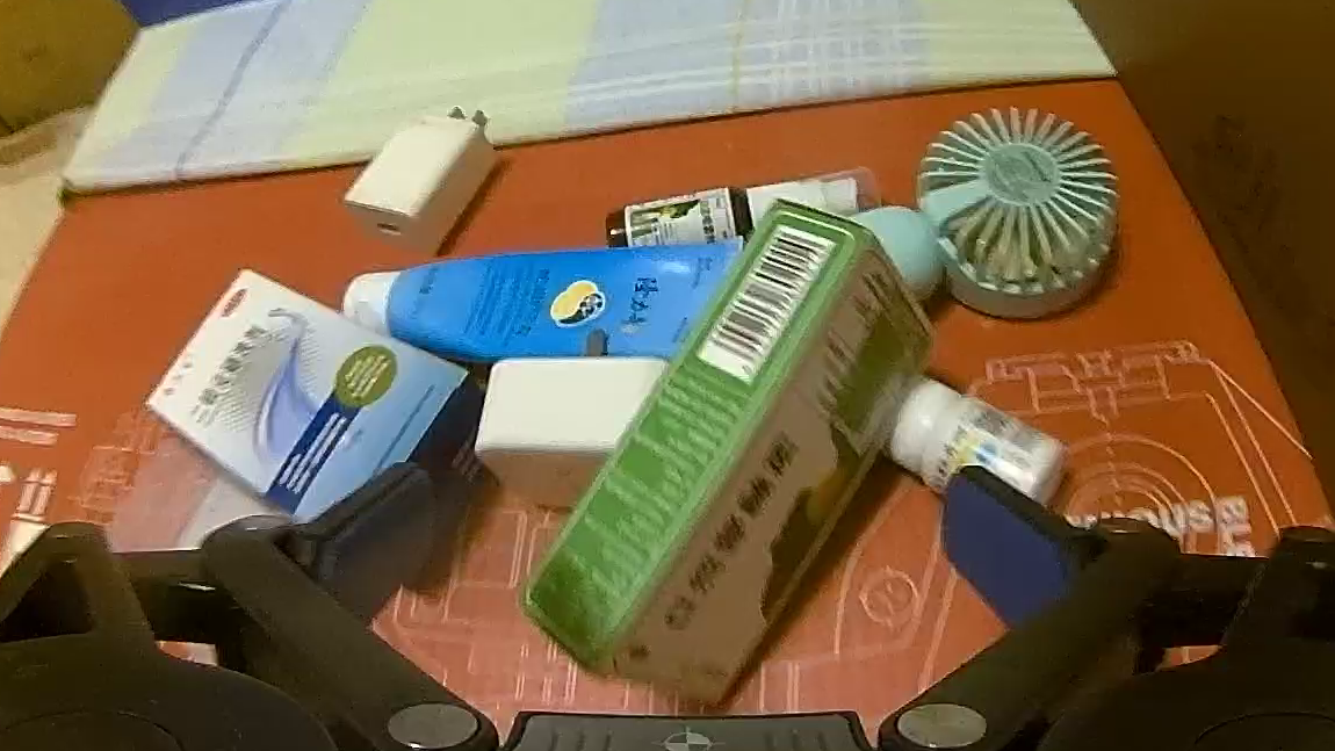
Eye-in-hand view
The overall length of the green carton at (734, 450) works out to 11.2 cm.
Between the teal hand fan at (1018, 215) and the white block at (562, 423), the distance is 14.0 cm.
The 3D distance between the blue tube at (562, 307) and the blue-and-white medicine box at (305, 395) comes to 8.6 cm.
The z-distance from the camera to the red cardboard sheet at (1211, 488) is 20.7 cm.
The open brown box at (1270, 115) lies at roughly 19.5 cm from the camera.
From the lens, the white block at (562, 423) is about 21.7 cm away.
